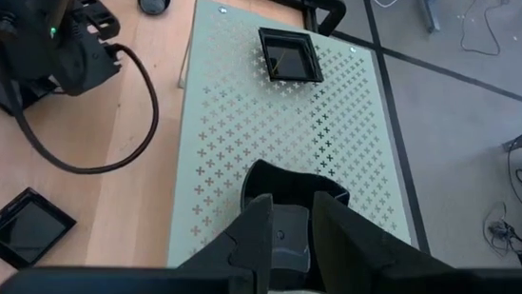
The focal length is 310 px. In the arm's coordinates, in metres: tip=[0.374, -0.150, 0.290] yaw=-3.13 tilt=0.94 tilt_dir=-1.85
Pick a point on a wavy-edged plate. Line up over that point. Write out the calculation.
Wavy-edged plate: at (289, 190)
Spot straight below the gripper: (172, 291)
Offset right in the image ~ 0.060 m
Offset up in the image ~ 0.060 m
Image right, in the arm's axes = (cos(yaw), sin(yaw)) = (cos(-3.13), sin(-3.13)) = (-1.000, -0.012)
Image up, in the arm's axes = (-sin(yaw), cos(yaw)) = (0.012, -1.000)
Move = offset right * image right + offset up * image up = 0.060 * (-1.000, -0.012) + 0.060 * (0.012, -1.000) = (-0.059, -0.061) m
Goal = tip + move = (0.374, -0.150) + (-0.059, -0.061) = (0.315, -0.211) m
Distance to move = sqrt((-0.059)**2 + (-0.061)**2) = 0.085 m
Lined up before the move (within 0.02 m)? 0.085 >= 0.02, so no
